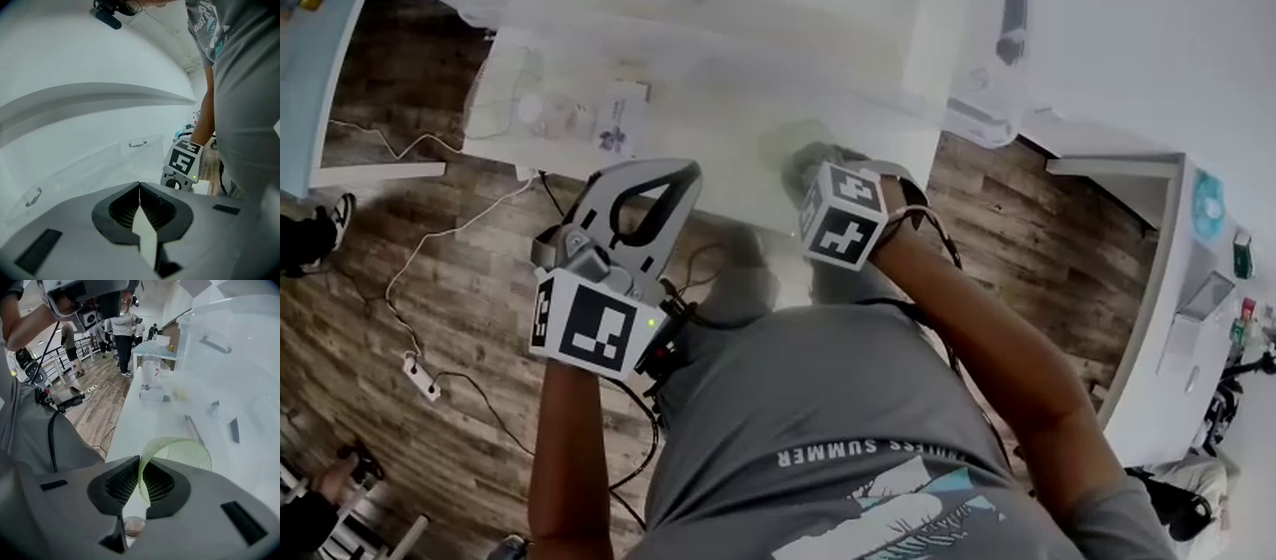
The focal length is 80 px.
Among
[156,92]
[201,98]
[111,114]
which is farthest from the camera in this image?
[201,98]

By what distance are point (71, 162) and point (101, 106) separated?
1.511ft

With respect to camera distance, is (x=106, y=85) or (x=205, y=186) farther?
(x=106, y=85)

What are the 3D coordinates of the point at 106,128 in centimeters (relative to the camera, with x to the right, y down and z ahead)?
(-26.3, -9.2, 61.4)

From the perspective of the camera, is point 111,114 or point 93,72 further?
point 111,114

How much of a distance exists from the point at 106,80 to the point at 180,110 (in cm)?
170.5

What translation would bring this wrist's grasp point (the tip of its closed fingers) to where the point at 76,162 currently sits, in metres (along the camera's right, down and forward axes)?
(-0.412, 0.089, 0.333)

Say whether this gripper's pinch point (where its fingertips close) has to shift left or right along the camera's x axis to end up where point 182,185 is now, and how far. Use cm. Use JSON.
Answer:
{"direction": "right", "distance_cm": 11.0}

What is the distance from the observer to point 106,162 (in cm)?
56.7

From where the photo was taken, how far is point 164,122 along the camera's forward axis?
3.879ft

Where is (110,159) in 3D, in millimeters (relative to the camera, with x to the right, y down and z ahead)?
(-221, 147, 594)

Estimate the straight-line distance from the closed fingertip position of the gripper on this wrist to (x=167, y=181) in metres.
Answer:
0.157

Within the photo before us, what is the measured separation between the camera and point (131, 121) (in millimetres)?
785

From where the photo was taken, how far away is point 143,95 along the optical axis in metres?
0.945

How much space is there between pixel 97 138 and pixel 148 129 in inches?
21.80

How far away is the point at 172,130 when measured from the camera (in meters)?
1.297

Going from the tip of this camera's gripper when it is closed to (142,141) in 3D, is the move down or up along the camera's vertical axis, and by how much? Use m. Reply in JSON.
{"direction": "up", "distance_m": 0.045}

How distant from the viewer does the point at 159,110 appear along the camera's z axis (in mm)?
1124

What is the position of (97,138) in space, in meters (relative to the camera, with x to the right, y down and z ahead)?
(-0.309, -0.014, 0.562)

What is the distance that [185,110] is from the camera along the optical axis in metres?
1.995

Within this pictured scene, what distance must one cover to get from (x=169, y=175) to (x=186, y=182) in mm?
52

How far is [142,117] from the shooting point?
0.888m

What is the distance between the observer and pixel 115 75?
20.57 inches

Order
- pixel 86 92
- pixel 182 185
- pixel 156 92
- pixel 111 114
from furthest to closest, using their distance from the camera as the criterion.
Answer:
pixel 156 92, pixel 111 114, pixel 86 92, pixel 182 185

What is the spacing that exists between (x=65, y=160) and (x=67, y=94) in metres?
0.426

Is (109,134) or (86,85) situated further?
(109,134)

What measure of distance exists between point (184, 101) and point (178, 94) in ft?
2.927
